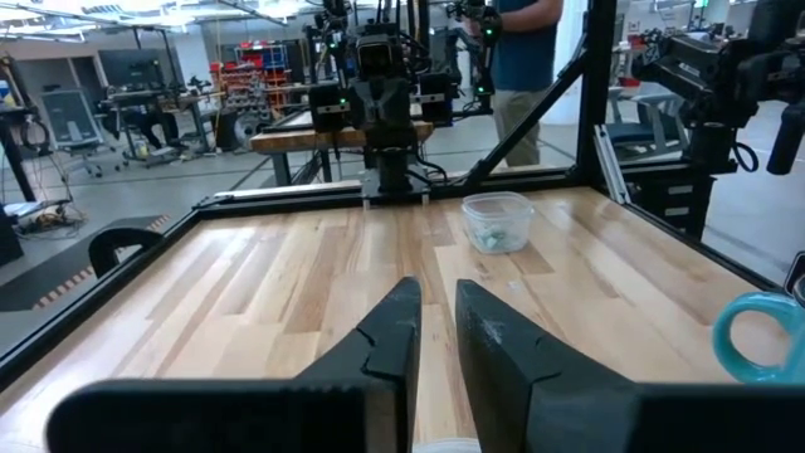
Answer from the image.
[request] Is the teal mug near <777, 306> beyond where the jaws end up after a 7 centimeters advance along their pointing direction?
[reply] Yes
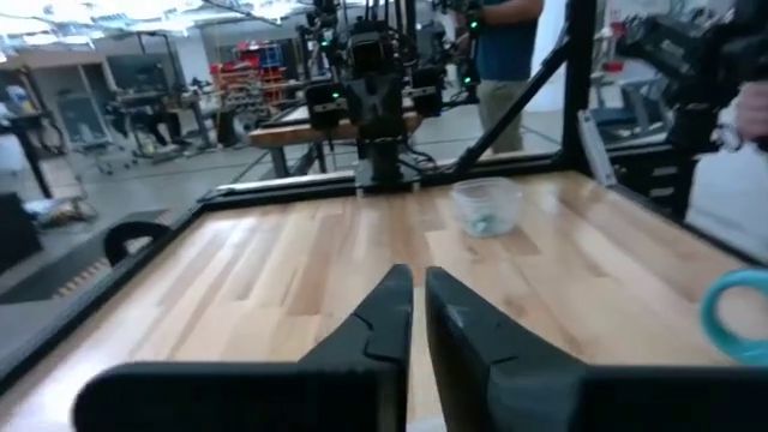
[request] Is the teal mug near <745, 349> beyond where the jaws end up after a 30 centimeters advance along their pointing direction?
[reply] No
